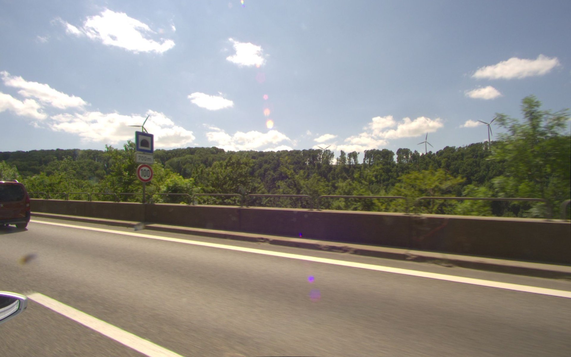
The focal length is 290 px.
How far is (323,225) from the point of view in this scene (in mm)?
7649

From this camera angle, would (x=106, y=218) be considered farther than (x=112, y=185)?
No

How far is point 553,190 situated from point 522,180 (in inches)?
101

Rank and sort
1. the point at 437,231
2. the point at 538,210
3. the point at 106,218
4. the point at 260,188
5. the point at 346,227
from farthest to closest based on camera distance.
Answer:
the point at 260,188, the point at 106,218, the point at 538,210, the point at 346,227, the point at 437,231

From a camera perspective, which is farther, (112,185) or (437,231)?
(112,185)

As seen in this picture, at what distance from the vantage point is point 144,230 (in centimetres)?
1025

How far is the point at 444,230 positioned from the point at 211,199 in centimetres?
1268

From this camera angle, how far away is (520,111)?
1117 centimetres

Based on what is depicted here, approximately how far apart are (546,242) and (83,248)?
33.0ft

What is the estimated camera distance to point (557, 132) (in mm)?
11047

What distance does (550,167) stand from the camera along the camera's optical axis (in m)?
11.2

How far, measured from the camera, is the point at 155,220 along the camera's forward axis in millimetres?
11426

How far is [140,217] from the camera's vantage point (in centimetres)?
1201

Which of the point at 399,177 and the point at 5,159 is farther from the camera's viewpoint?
the point at 5,159

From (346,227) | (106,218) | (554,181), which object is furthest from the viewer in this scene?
(106,218)

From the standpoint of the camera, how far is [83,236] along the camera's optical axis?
9.24 metres

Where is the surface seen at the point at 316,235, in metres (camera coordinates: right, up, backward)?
(0.81, -1.31, -7.73)

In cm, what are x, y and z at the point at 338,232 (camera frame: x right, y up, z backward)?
(134, -117, -741)

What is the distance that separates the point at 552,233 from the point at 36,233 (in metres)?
13.8

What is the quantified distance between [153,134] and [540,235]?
1337cm

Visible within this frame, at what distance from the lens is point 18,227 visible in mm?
11421

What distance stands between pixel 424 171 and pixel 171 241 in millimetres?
9738

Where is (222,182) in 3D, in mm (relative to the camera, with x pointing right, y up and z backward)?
(-3959, 77, -18120)
